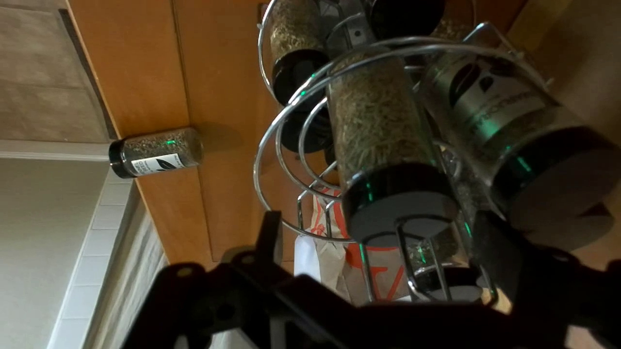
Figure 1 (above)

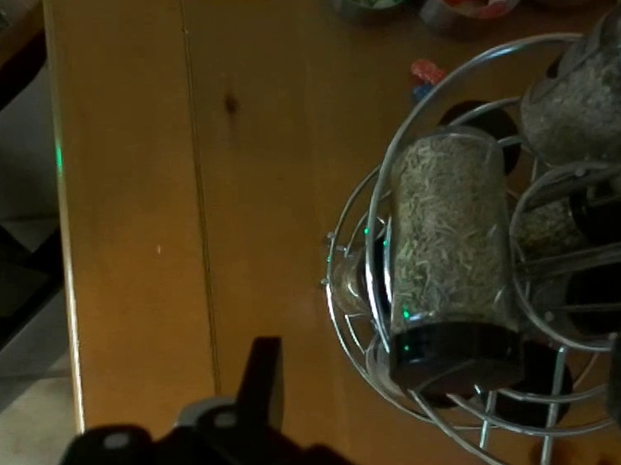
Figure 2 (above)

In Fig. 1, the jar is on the left.
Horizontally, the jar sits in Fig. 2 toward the right.
